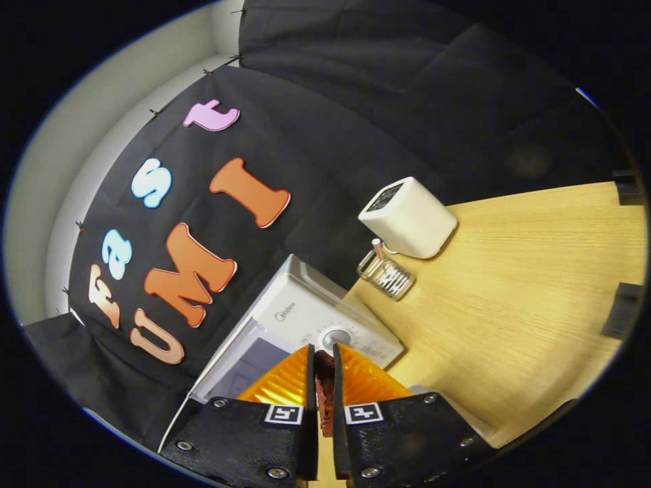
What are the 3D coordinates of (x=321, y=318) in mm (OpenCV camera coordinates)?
(-4, 104, 252)

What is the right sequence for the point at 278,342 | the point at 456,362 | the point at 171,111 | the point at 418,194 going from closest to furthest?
the point at 456,362 < the point at 278,342 < the point at 418,194 < the point at 171,111

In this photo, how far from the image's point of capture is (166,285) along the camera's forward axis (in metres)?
0.625

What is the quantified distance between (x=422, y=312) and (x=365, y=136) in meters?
0.702

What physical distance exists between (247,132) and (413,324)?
2.737ft

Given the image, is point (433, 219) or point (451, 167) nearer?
point (433, 219)

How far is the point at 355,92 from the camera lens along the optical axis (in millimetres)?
609

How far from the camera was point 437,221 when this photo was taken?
0.377 m

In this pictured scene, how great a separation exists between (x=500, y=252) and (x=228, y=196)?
2.444 ft

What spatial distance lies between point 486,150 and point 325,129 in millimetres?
572

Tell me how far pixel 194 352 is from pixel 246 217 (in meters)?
0.633

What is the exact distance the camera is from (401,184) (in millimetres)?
389

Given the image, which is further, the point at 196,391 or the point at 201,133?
the point at 201,133

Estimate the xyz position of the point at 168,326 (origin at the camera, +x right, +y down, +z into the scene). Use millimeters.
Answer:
(-612, 361, 623)

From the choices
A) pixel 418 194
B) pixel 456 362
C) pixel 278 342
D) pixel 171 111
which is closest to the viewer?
pixel 456 362

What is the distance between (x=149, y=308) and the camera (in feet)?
2.002

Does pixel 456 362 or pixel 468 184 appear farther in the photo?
pixel 468 184

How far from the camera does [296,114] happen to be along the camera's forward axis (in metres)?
0.682

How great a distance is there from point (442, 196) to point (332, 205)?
44.5cm

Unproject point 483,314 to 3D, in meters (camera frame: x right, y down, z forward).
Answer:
(0.209, 0.103, 0.214)

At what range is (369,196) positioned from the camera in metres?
0.717

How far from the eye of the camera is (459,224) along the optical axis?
399 millimetres

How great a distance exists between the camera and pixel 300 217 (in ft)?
2.265
